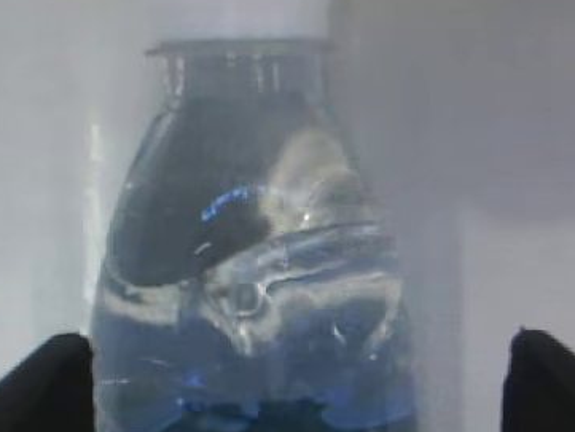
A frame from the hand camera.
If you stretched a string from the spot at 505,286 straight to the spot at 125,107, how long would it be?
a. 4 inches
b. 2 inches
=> a.
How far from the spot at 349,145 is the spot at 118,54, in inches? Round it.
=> 2 inches
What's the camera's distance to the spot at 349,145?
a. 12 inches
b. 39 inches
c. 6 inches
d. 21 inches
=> c.
